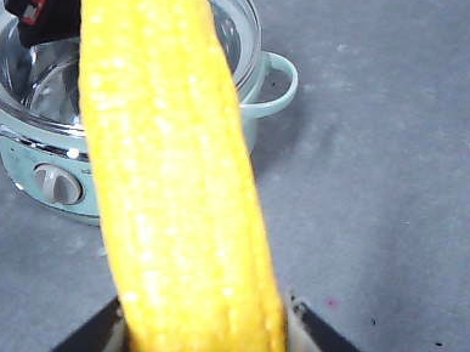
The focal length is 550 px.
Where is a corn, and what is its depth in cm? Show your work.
Pixel: (185, 238)
Opposite edges: (100, 224), (257, 197)
Size in pixels = sqrt((257 - 100)^2 + (224 - 197)^2) = 159 px
Physical size ≈ 3.4 cm
Distance = focal length * physical size / size in pixels = 550 * 3.4 / 159 = 11.8 cm
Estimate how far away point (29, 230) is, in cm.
49.4
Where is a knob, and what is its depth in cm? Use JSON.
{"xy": [61, 188], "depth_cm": 42.1}
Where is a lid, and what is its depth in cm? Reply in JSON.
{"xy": [30, 83], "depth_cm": 50.7}
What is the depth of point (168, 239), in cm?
11.0
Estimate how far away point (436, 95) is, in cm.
60.9
